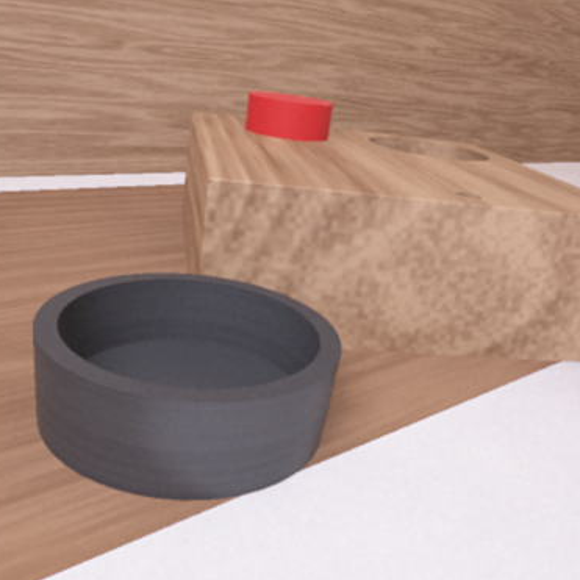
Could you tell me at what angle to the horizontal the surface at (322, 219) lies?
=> 90 degrees
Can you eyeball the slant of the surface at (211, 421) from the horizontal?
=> 87 degrees
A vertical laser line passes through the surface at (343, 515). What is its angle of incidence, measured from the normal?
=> 0 degrees
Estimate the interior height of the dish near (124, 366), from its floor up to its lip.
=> 18 mm
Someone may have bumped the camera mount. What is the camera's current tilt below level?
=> 20 degrees
